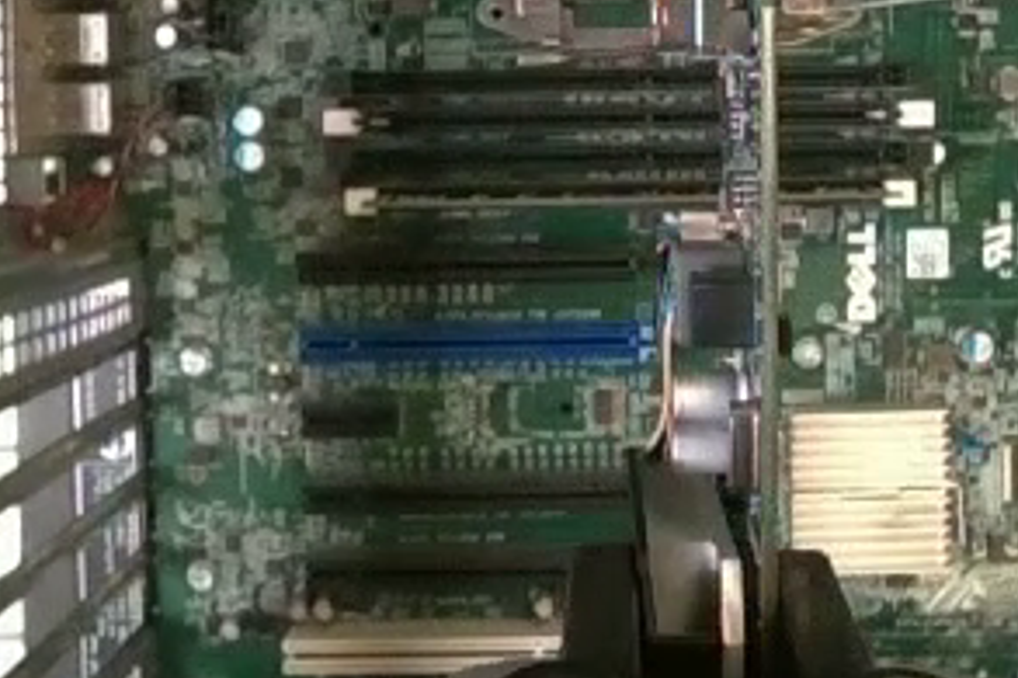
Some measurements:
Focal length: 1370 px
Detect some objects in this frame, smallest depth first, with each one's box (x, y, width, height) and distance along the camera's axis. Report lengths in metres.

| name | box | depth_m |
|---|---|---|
| black memory slot | [344, 66, 372, 38] | 0.354 |
| black memory slot | [361, 94, 358, 45] | 0.358 |
| black memory slot | [295, 240, 358, 49] | 0.360 |
| black memory slot | [347, 146, 376, 52] | 0.361 |
| black memory slot | [351, 115, 368, 55] | 0.362 |
| black memory slot | [306, 469, 319, 46] | 0.364 |
| blue expansion slot | [299, 320, 354, 49] | 0.364 |

